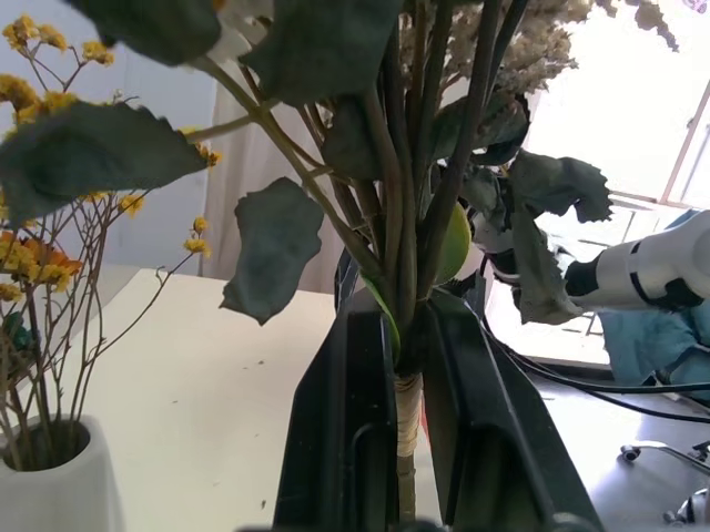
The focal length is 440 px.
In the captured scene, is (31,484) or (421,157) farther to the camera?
(31,484)

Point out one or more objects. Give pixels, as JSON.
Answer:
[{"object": "stem", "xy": [409, 411]}]

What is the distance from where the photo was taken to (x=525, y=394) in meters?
0.066

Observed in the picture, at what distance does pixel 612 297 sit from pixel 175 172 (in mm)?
395

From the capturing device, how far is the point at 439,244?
8.1cm

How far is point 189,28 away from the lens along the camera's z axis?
69 millimetres

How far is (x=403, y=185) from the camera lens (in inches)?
2.97

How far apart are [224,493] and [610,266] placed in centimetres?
37.5

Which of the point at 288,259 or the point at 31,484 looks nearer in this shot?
the point at 288,259

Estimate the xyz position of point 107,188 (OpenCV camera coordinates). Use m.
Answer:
(-0.048, -0.015, 0.084)

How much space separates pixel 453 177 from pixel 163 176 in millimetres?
56

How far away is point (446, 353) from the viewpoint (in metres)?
0.070

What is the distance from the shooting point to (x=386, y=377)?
68mm

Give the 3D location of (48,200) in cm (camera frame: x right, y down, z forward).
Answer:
(-5.5, -1.2, 7.9)

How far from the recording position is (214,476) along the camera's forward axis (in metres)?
0.360

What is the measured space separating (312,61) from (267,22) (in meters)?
0.014

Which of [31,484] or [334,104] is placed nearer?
[334,104]

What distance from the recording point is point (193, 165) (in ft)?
0.296
